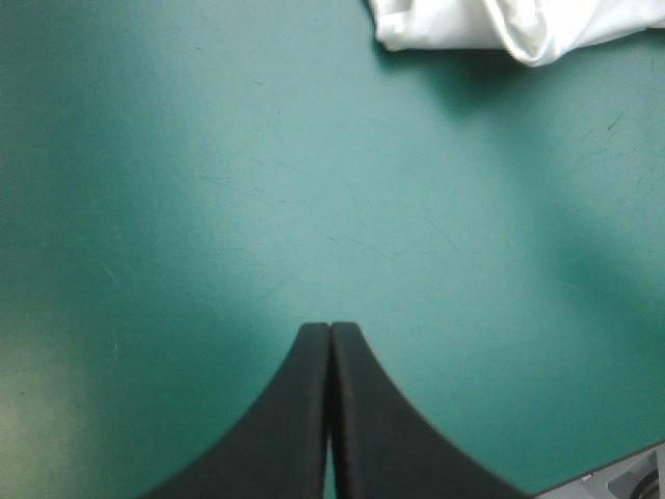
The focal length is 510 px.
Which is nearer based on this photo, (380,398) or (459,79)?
(380,398)

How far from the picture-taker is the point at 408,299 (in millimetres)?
348

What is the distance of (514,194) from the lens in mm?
372

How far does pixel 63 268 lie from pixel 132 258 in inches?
1.58

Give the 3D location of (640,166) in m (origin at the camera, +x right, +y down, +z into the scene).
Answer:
(0.235, -0.043, 0.391)

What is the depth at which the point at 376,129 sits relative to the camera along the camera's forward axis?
36.2 centimetres

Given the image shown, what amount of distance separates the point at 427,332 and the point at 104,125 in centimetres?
25.2

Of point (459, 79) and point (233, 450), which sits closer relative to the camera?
point (233, 450)

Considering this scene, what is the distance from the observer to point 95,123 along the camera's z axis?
0.335 metres

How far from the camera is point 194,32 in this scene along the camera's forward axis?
0.347 m

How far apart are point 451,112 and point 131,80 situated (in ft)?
0.728

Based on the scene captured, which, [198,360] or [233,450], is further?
[198,360]

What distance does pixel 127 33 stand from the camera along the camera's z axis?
34.2 cm

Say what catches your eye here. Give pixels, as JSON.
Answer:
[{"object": "T-shirt", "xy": [520, 25]}]

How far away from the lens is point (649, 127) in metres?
0.397

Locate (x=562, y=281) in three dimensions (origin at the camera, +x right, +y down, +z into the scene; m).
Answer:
(0.166, 0.041, 0.367)

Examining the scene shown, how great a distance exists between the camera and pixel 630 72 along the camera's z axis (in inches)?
15.87

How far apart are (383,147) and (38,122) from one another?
0.226 meters
